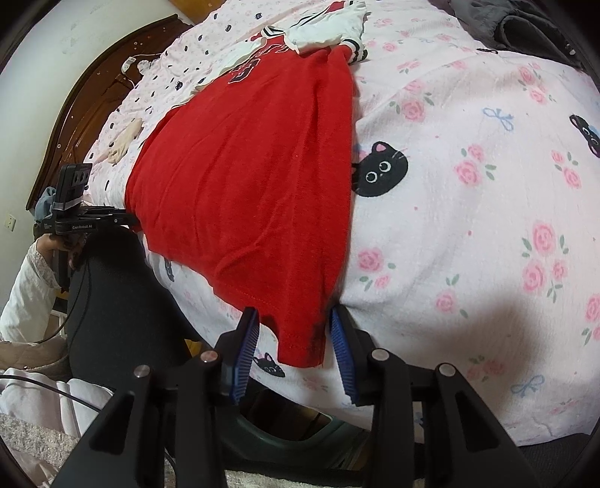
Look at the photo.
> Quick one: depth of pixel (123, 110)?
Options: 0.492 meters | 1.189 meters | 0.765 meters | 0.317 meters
0.765 meters
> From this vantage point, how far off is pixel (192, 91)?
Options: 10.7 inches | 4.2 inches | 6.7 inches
10.7 inches
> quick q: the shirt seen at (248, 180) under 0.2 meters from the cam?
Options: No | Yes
Yes
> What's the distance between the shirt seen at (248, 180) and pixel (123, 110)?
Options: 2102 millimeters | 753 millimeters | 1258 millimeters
1258 millimeters
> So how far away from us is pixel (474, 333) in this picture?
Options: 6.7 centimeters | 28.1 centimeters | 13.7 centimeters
6.7 centimeters
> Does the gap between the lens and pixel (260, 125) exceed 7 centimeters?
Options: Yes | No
Yes
